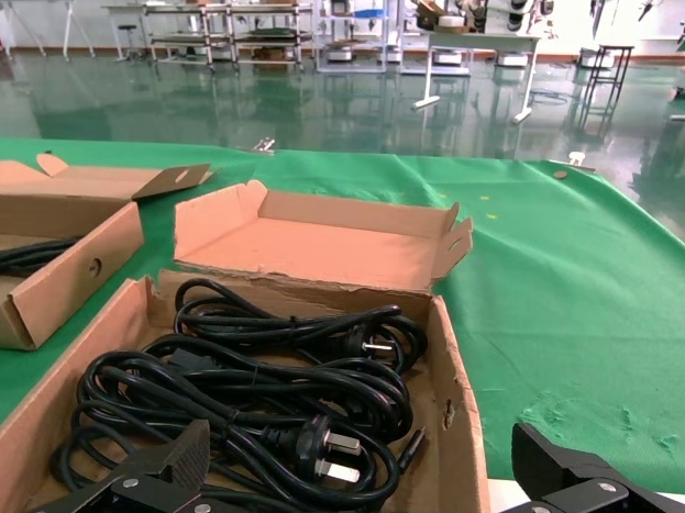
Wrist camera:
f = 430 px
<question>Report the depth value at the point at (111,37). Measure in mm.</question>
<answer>Close to 5208 mm.</answer>
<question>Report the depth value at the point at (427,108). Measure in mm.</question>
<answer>Close to 3575 mm.</answer>
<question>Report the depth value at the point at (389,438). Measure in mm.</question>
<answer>Close to 259 mm.</answer>
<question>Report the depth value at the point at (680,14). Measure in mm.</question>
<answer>Close to 4192 mm.</answer>
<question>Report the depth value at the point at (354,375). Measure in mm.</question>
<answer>Close to 266 mm.</answer>
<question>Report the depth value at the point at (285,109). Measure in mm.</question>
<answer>Close to 3639 mm.</answer>
